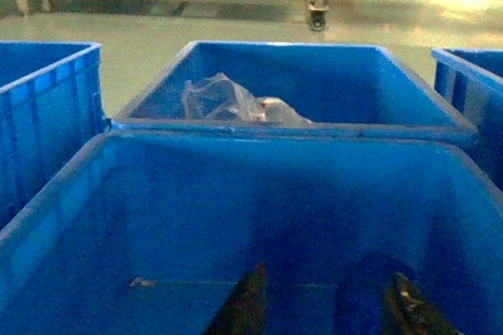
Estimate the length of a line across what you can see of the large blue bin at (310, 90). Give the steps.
Actual span ≈ 33.9 cm
Edges: (152, 82), (440, 97)
Span in pixels = √((440 - 152)² + (97 - 82)²) = 288 px
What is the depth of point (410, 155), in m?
0.443
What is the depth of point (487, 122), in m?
0.680
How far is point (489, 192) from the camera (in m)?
0.353
